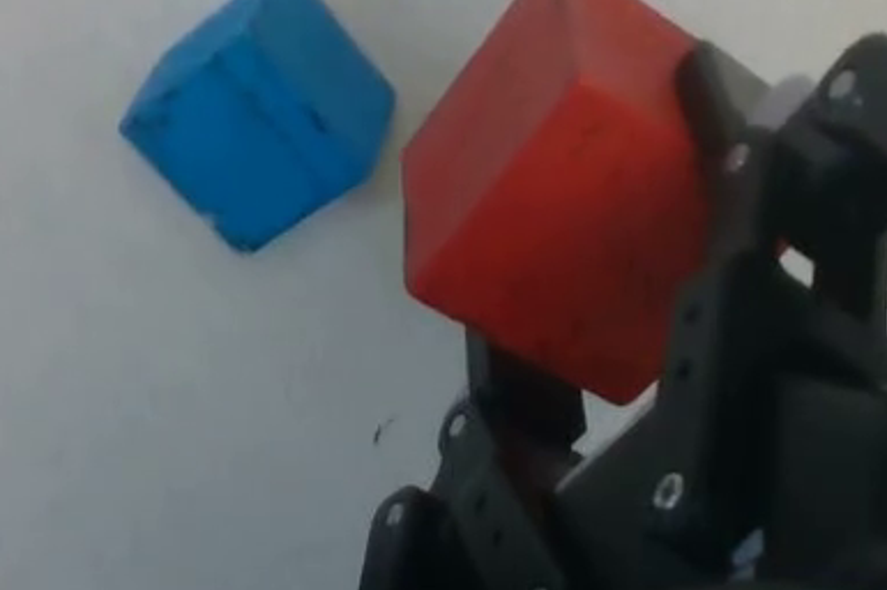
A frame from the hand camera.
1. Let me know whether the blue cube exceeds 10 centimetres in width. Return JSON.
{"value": false}
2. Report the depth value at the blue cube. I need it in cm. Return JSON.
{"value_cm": 36.5}
